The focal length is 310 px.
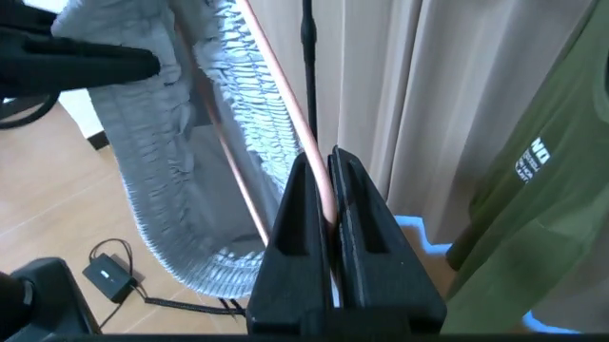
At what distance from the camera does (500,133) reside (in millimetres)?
676

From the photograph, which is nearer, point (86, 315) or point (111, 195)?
point (86, 315)

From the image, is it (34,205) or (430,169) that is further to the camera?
(34,205)

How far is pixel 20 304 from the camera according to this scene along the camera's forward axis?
0.386m

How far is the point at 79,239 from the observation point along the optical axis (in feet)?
4.339

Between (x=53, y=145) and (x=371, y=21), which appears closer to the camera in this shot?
(x=371, y=21)

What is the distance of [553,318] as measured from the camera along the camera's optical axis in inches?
35.11

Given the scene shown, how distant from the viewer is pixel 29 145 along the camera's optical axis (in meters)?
1.771

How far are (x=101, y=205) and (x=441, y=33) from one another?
1.518 metres

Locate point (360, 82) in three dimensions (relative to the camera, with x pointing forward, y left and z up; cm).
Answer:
(88.4, -16.6, 25.6)

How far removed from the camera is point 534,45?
1.764ft

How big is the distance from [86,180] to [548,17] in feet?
6.024

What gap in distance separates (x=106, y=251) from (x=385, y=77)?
1.269 meters

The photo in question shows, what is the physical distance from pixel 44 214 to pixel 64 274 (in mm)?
1326

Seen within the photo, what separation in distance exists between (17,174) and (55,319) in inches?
68.69

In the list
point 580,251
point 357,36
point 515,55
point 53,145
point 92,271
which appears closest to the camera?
point 580,251

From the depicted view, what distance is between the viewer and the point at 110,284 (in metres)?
1.118

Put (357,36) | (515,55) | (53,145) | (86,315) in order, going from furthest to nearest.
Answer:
(53,145)
(357,36)
(515,55)
(86,315)

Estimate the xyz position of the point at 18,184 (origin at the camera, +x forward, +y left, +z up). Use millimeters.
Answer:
(1588, 1476, -71)

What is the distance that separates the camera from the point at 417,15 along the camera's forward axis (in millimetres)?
640

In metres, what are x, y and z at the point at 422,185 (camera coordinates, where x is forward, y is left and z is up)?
(1.031, -0.401, -0.049)

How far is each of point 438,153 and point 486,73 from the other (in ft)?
0.960

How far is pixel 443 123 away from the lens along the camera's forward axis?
31.25 inches
